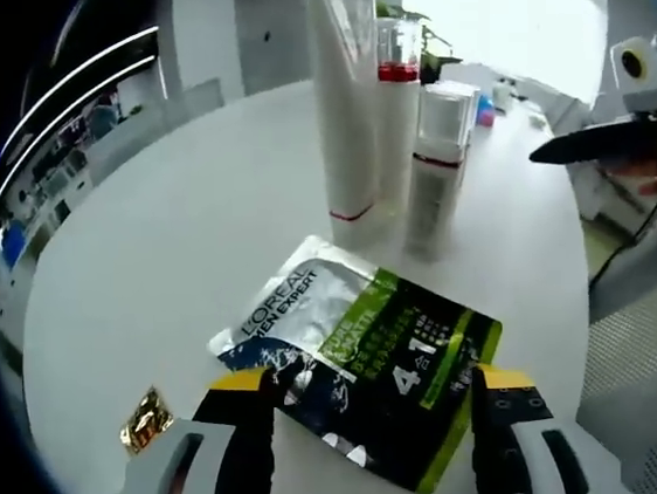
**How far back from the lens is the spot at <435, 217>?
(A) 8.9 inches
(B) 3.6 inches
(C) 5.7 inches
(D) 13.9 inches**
(C)

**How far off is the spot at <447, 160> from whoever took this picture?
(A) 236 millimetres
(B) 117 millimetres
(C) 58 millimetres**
(B)

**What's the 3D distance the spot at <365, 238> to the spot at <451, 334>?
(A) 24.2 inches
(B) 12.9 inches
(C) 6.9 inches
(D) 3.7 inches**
(D)

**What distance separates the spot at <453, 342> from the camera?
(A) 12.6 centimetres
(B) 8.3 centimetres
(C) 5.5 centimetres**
(A)

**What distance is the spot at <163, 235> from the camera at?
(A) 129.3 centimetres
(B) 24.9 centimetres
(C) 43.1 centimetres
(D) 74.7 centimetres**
(B)

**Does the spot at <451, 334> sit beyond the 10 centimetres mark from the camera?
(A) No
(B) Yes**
(B)

